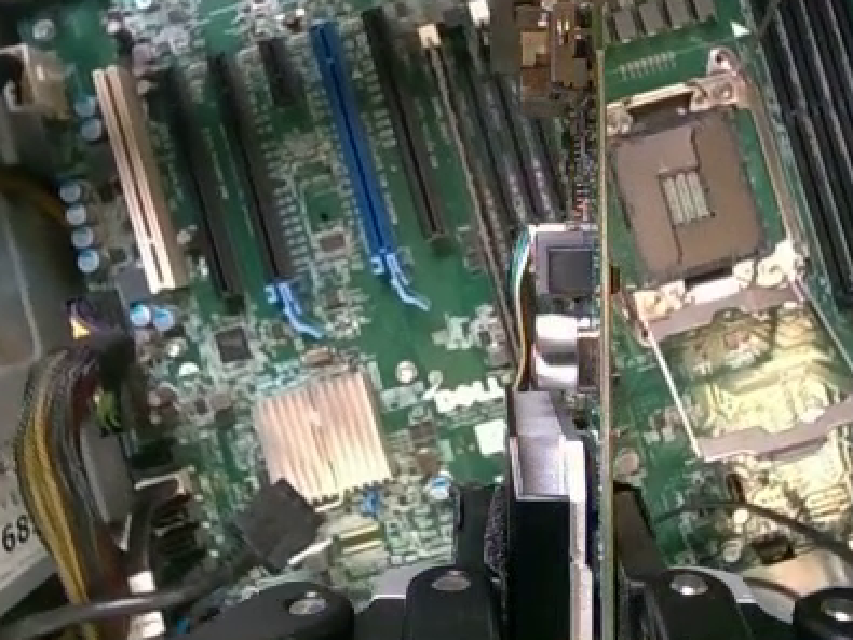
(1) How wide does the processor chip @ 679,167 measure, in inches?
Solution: Close to 1.9 in.
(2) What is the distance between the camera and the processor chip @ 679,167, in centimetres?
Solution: Somewhere near 32.3 cm.
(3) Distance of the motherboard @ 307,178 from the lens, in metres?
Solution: Close to 0.328 m.
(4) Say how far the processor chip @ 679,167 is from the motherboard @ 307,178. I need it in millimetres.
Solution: It's about 142 mm.
